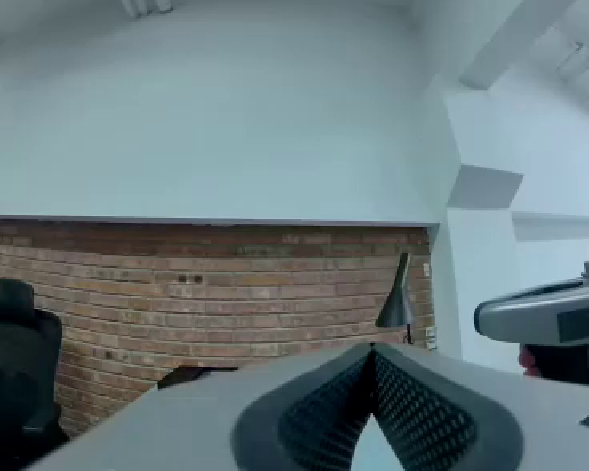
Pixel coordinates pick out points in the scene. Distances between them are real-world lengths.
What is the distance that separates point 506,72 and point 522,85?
0.170 meters

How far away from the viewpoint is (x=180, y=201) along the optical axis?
94.8 centimetres

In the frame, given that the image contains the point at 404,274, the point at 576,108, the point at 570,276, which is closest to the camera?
the point at 404,274

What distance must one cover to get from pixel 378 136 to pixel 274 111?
1.595ft

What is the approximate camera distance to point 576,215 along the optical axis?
0.866m

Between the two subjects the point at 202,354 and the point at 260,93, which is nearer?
the point at 202,354

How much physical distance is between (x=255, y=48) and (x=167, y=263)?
1119mm

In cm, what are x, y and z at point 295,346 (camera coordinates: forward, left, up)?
(96.6, 1.3, -45.4)

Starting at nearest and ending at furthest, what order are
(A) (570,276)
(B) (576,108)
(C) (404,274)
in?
(C) (404,274) < (A) (570,276) < (B) (576,108)

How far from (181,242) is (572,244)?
7.661ft

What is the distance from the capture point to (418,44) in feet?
3.819

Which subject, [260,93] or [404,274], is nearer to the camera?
[404,274]

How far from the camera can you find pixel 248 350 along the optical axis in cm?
96.9

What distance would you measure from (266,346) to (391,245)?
27.33 inches

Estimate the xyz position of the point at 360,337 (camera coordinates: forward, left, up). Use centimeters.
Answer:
(96.4, -26.4, -44.0)

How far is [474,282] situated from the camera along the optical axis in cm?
80.4

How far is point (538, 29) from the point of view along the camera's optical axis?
1.510ft

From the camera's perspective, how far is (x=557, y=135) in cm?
98.4

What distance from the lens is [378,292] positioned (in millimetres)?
1000

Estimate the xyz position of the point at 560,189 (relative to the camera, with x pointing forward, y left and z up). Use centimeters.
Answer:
(90.4, -165.2, 28.4)

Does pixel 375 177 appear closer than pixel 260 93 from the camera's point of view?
Yes

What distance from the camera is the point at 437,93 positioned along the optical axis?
2.855 ft

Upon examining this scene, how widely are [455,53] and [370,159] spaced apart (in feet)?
2.493
